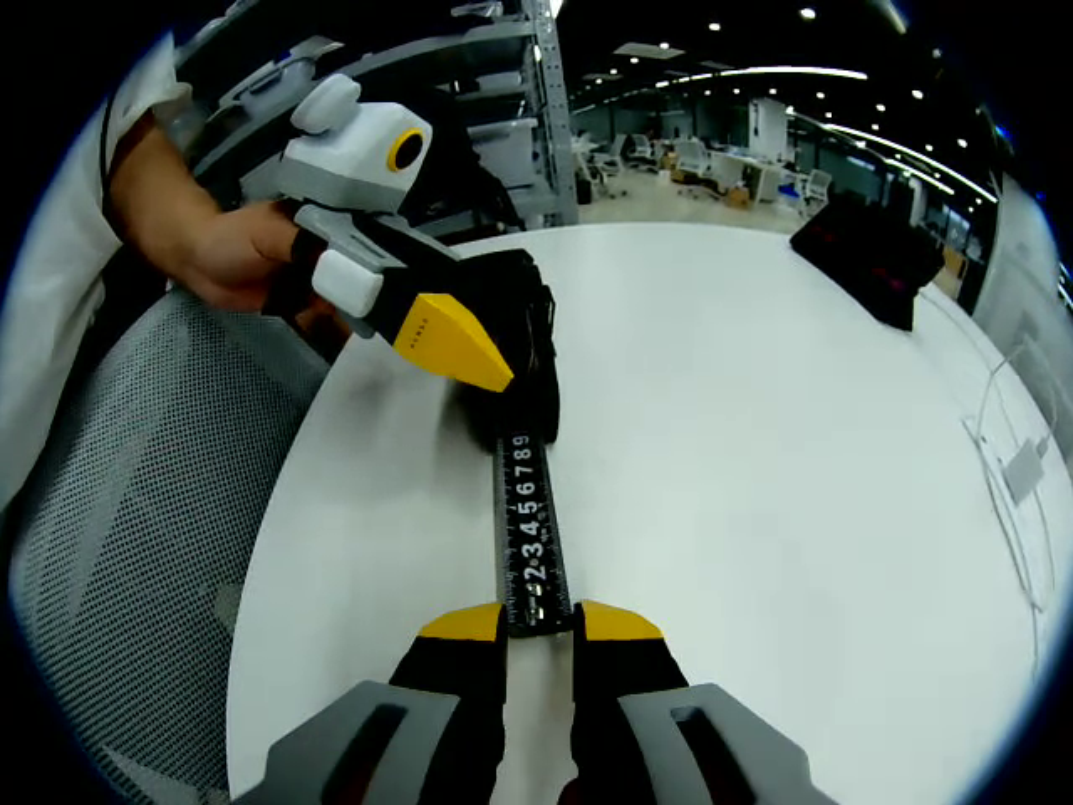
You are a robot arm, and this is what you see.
Operator: Distance of the black tape measure from the lens?
A) 11.2 centimeters
B) 1.2 centimeters
C) 5.3 centimeters
D) 2.5 centimeters
Robot: A) 11.2 centimeters
Operator: How much jaw opening does the black tape measure require?
A) 0.8 centimeters
B) 4.0 centimeters
C) 2.3 centimeters
D) 1.3 centimeters
Robot: C) 2.3 centimeters
